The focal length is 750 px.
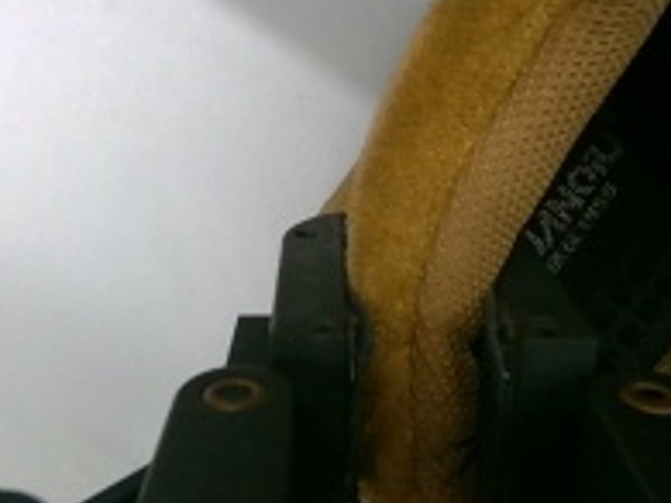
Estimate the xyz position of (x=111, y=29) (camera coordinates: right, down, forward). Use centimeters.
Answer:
(-6.4, -6.3, 21.2)

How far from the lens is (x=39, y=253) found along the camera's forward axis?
0.730 ft

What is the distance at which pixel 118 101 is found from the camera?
0.705 ft

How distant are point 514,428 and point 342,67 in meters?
0.152

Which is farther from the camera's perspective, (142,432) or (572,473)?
(142,432)

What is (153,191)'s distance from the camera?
0.219 meters

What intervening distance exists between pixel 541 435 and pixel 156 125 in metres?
0.165

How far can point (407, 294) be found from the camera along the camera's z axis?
8.2cm

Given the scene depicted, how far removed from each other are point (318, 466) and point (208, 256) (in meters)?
0.149

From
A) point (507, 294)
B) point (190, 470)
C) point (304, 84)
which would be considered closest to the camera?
point (190, 470)

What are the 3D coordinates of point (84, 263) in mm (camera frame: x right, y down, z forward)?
(-75, 4, 223)

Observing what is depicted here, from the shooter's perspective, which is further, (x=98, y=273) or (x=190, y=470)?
(x=98, y=273)

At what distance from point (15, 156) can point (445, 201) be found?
17.6cm

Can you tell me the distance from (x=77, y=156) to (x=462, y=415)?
0.165 metres

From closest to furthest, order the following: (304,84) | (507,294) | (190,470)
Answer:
(190,470)
(507,294)
(304,84)

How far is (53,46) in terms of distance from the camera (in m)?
0.213

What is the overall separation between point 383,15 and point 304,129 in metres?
0.039

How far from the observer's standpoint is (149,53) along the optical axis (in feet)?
0.697

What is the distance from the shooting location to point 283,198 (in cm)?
21.9

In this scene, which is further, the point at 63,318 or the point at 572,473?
the point at 63,318

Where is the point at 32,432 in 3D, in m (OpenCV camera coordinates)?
(-0.093, 0.056, 0.231)

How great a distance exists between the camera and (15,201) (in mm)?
220

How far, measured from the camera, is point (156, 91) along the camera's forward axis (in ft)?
0.703
